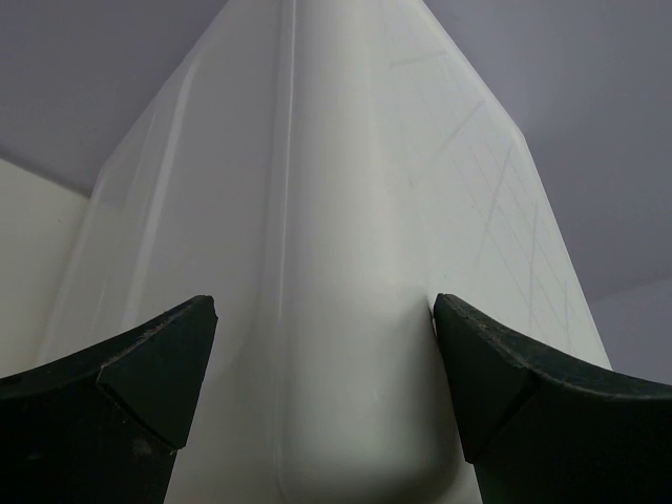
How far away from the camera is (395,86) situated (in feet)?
0.660

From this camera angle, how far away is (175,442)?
0.376 feet

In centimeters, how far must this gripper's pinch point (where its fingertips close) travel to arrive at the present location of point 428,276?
4.2

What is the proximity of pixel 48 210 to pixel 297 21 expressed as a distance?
48.2cm

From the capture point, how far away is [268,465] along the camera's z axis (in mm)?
111

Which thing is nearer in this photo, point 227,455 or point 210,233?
point 227,455

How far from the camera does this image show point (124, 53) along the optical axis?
39.9cm

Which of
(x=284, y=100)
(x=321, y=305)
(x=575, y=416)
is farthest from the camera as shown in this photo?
(x=284, y=100)

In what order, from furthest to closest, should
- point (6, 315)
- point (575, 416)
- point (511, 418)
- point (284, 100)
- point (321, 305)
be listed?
point (6, 315), point (284, 100), point (321, 305), point (511, 418), point (575, 416)

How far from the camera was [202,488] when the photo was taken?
5.01 inches

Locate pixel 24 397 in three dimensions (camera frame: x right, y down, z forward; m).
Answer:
(-0.047, 0.021, 0.061)

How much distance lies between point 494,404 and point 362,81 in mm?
139

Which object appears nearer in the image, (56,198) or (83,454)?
(83,454)

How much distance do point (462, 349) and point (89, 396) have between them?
0.091m

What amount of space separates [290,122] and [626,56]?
0.399 m

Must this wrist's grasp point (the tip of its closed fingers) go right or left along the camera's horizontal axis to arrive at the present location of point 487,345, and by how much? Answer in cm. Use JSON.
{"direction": "right", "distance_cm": 4.1}

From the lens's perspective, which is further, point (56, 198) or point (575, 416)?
point (56, 198)

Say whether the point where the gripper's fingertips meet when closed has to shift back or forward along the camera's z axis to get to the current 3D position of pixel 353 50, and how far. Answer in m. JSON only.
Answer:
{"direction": "forward", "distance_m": 0.032}

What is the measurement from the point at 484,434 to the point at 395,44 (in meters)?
0.201

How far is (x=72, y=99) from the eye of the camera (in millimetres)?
442

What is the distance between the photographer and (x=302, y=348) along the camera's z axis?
4.62 inches

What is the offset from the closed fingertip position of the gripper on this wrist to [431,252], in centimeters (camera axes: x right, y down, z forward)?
(4.3, -1.8, 1.7)

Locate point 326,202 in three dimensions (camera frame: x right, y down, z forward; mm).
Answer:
(-4, -19, 140)

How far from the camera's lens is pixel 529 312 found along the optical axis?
9.13 inches

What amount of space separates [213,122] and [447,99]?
148mm

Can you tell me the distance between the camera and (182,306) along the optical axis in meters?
0.130

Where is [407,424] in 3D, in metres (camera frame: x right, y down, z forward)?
(0.019, 0.047, 0.115)
